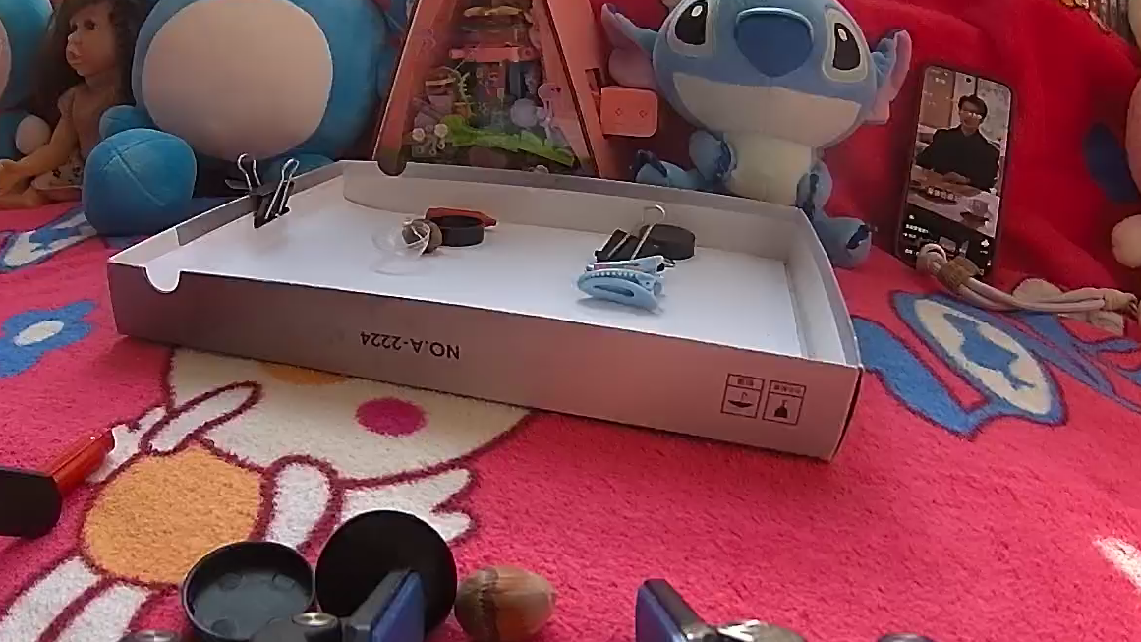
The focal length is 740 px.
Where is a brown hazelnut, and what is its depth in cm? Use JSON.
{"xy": [503, 604], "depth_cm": 16.1}
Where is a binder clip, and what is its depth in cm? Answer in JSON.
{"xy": [270, 191], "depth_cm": 37.7}
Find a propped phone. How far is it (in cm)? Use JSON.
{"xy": [958, 166], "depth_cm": 44.1}
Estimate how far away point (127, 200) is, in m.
0.395
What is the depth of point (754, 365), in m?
0.222
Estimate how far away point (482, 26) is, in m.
0.452
